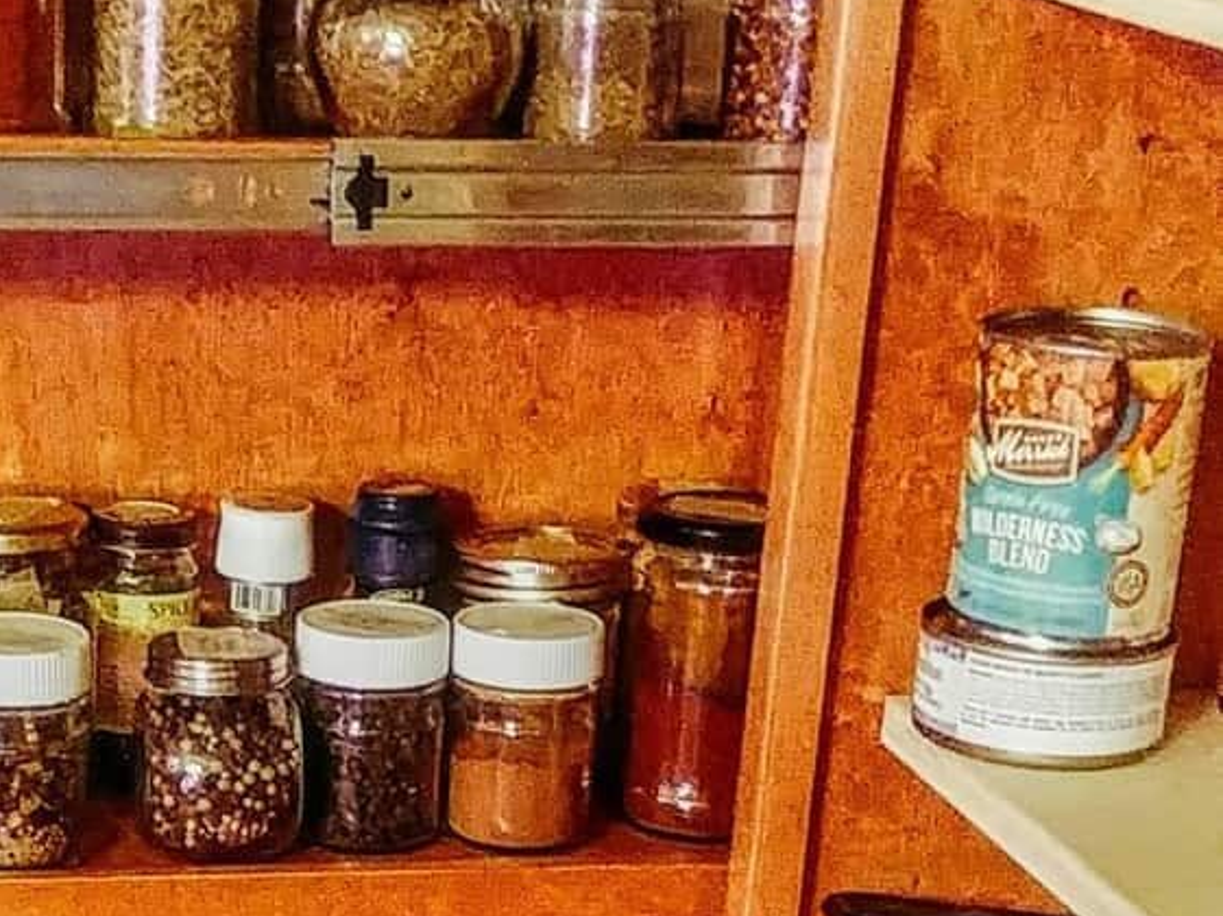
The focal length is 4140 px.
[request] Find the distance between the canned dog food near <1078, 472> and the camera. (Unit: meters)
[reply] 1.3 m
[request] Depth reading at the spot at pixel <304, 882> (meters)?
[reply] 1.5 m
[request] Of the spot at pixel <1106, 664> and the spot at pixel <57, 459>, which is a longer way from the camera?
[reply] the spot at pixel <57, 459>
